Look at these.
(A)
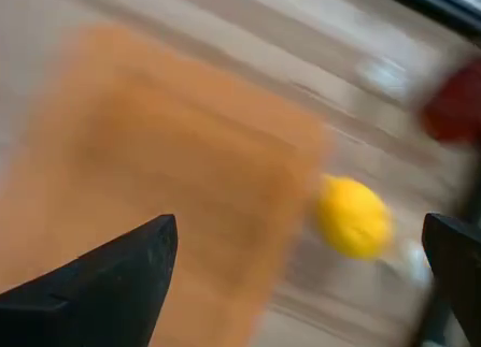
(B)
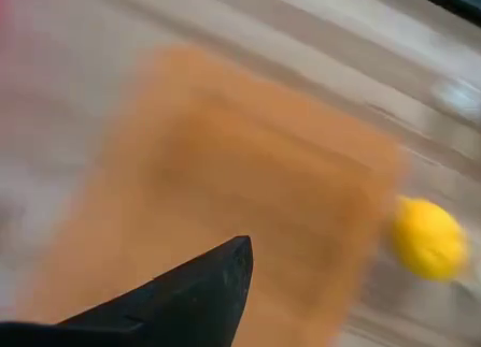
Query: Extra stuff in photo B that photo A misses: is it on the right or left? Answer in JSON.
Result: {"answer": "left"}
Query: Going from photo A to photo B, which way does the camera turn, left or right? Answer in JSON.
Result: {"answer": "left"}
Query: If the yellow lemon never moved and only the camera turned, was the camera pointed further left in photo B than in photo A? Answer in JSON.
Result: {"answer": "yes"}
